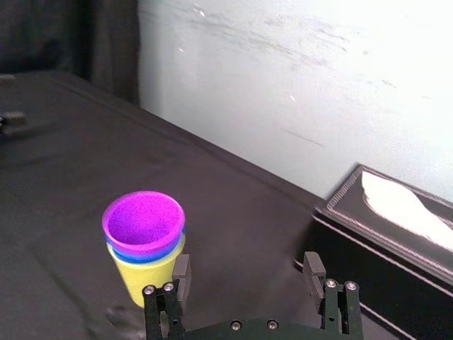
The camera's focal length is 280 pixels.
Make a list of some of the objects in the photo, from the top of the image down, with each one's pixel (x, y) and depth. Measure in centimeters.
1. white tissue: [391, 200], 27.8 cm
2. purple cup: [138, 224], 26.1 cm
3. yellow cup: [135, 276], 22.9 cm
4. black leather tissue box: [404, 278], 24.4 cm

